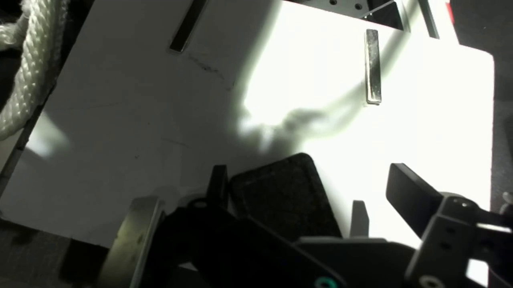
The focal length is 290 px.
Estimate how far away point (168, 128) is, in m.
0.191
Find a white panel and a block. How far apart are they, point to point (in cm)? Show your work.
White panel: pixel (120, 132), depth ≈ 18.9 cm
Block: pixel (288, 204), depth ≈ 17.6 cm
Difference in the image plane ≈ 11.5 cm
Depth difference = 18.9 - 17.6 = 1.3 cm
Distance = sqrt(difference in the image plane^2 + depth difference^2) = sqrt(11.5^2 + 1.3^2) = 11.6 cm
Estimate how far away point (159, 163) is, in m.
0.185
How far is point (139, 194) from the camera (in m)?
0.179
